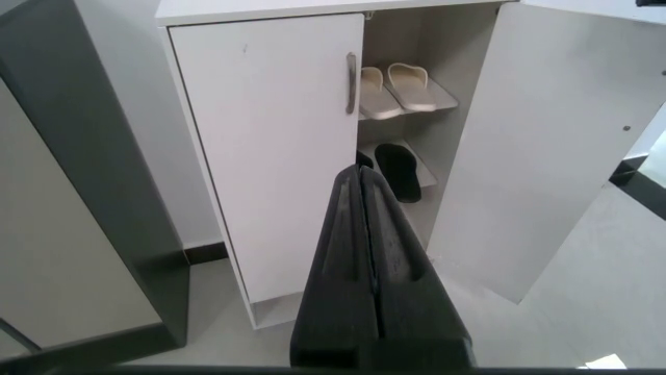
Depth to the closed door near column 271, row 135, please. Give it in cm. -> 50.2 cm.
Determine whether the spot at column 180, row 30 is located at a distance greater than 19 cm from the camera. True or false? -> True.
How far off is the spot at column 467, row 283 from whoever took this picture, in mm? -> 957 mm.
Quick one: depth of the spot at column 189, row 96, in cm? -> 43.6 cm.
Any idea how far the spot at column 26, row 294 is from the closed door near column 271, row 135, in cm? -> 50.5 cm.
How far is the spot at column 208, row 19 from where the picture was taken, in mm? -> 386 mm.
